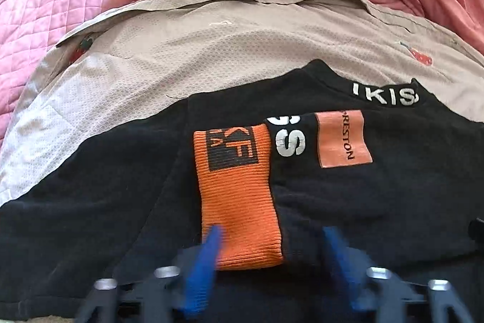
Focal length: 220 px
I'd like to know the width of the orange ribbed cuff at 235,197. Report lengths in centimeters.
~4.1 cm
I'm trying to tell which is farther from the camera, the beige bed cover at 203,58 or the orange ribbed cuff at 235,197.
The beige bed cover
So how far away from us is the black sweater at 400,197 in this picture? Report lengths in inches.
~5.5 in
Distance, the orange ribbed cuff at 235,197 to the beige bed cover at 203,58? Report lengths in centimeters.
~17.0 cm
